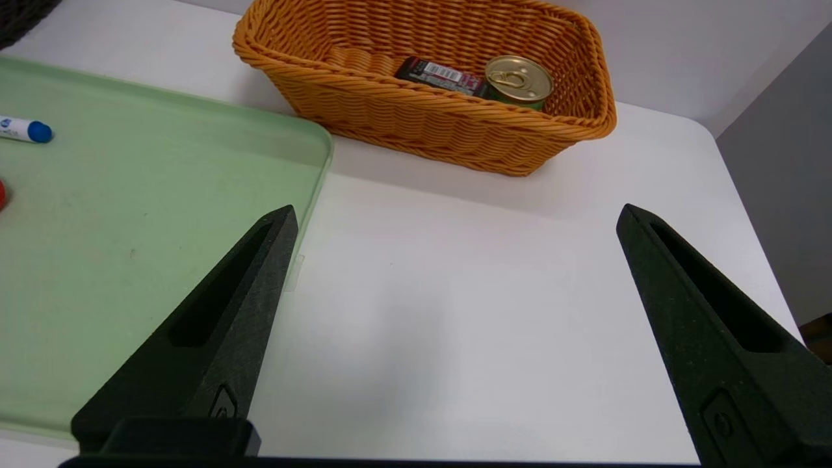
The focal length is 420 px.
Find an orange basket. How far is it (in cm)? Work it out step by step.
Position in the image: (422, 123)
Edge pixels: (277, 88), (611, 88)
Size in the image = 611 - 277 = 334 px
Actual size ≈ 26.7 cm
Distance from the camera = focal length × actual size / size in the image = 420 × 26.7 / 334 = 33.6 cm
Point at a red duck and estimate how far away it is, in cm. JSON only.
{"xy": [2, 195], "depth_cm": 28.2}
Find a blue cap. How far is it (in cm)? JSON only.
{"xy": [41, 132], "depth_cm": 31.5}
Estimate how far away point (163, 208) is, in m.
0.306
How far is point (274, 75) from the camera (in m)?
0.304
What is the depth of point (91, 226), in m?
0.288
